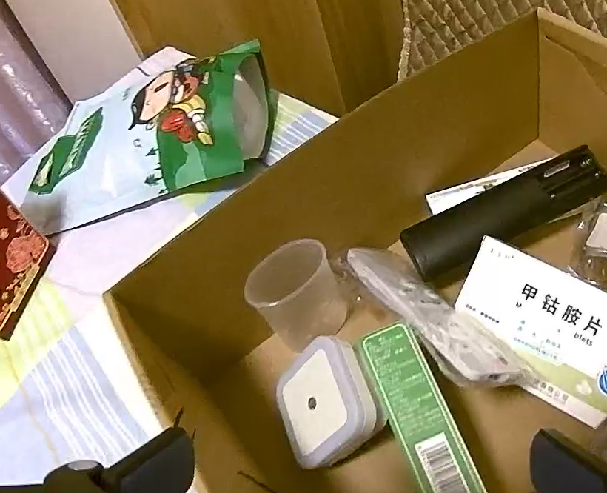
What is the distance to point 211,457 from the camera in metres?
0.238

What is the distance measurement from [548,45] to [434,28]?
54.5 centimetres

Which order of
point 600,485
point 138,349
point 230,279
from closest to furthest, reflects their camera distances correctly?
point 600,485
point 138,349
point 230,279

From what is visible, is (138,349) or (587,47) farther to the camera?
(587,47)

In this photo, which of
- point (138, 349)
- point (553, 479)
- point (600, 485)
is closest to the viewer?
point (600, 485)

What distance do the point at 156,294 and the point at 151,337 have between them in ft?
0.099

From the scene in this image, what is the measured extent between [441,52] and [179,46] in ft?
1.383

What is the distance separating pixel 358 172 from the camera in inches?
13.05

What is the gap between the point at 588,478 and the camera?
0.090m

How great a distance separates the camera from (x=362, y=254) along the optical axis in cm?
35.7

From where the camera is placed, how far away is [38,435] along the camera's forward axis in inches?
15.26

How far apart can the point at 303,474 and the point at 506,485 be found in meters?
0.121

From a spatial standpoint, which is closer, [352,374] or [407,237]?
[352,374]

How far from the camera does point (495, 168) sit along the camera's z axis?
16.04 inches

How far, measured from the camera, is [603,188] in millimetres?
335

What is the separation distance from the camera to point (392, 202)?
364mm

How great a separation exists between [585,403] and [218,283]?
0.219 m

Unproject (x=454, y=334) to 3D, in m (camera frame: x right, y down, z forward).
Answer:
(0.078, 0.045, 0.277)

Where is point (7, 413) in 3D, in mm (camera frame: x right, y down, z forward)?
(-257, 134, 408)

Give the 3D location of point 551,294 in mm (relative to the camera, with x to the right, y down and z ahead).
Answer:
(135, 25, 281)

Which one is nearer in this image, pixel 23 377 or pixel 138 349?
pixel 138 349

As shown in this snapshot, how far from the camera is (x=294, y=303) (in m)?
0.315

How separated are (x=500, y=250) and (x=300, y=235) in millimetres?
119
